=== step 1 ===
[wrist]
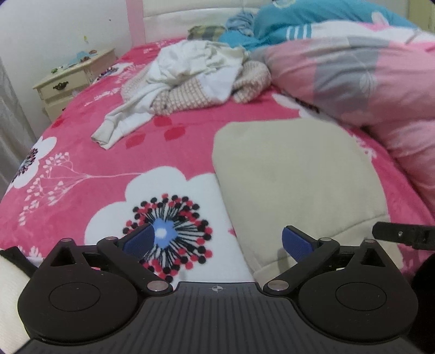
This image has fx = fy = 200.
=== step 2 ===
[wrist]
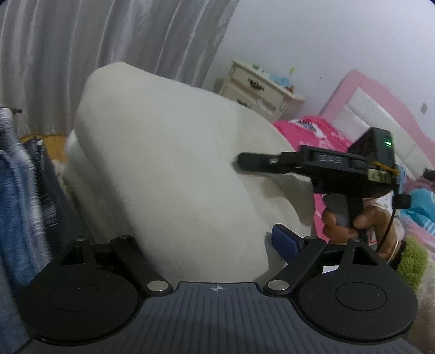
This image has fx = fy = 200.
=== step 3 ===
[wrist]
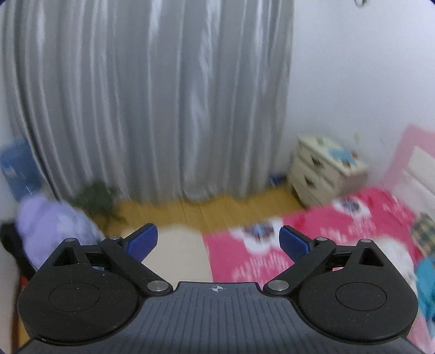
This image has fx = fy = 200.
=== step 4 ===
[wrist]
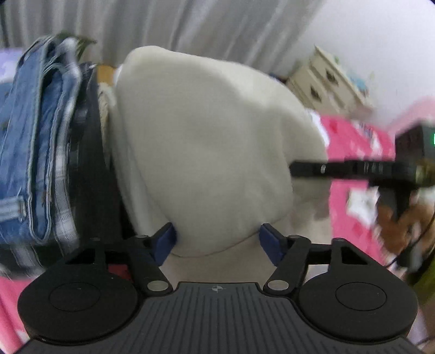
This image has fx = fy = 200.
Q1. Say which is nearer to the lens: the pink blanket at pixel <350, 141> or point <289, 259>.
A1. point <289, 259>

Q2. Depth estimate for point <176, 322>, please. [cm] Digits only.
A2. 4.4

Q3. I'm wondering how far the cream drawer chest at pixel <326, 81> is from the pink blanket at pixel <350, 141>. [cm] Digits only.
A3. 75.2

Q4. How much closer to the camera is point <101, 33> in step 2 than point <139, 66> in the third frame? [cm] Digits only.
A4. 32.2

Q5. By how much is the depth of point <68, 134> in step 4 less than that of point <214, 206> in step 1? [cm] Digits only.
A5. 17.6

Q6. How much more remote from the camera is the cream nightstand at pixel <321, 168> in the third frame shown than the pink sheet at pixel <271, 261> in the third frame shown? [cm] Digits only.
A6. 69.8

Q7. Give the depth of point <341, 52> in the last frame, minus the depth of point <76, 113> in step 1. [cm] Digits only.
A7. 60.7

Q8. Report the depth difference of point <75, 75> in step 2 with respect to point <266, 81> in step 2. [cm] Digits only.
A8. -55.4

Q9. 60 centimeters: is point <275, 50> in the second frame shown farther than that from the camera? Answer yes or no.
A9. yes

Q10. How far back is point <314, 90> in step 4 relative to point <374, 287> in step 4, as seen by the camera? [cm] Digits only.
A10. 117.1

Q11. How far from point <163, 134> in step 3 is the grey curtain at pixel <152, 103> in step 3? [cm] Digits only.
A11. 21.4

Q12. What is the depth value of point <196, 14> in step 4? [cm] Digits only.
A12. 79.1

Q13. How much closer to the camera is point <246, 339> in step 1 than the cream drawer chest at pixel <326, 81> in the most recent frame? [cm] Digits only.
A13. 108.4

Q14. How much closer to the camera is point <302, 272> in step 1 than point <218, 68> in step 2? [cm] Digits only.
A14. 133.0

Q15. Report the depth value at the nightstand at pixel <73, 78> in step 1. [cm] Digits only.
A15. 87.7

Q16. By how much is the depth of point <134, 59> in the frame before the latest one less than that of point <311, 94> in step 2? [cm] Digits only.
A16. 47.3

